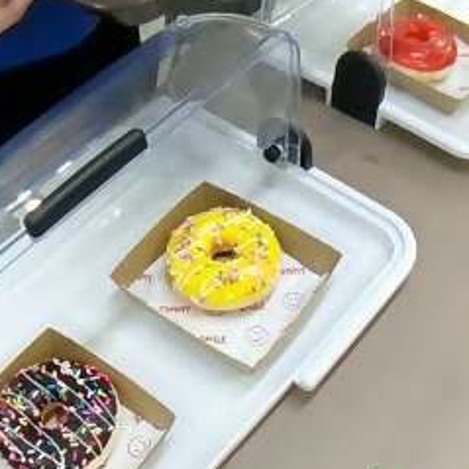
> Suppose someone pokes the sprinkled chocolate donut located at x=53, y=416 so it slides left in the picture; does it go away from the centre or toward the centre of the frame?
away from the centre
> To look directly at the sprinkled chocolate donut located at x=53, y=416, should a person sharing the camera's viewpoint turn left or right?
left
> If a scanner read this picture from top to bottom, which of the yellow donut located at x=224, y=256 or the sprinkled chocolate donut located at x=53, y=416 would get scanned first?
the yellow donut
